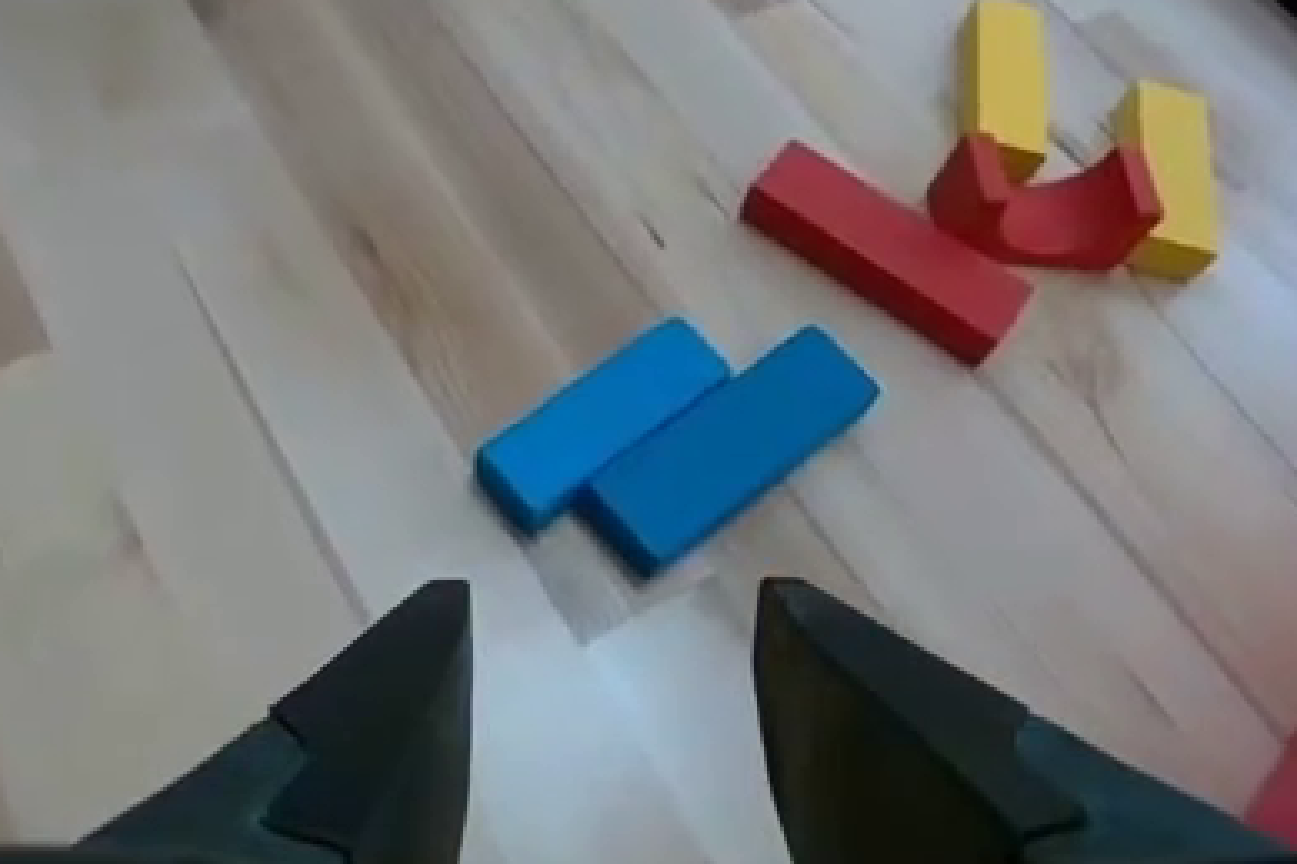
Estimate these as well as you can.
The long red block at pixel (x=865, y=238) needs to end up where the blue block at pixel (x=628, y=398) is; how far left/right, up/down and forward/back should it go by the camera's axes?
left 78 millimetres, then down 52 millimetres, then back 38 millimetres
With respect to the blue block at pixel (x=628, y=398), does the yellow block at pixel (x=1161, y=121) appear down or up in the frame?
up
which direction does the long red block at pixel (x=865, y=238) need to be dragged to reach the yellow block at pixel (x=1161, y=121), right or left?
right
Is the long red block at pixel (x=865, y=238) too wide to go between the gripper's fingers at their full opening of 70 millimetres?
nope
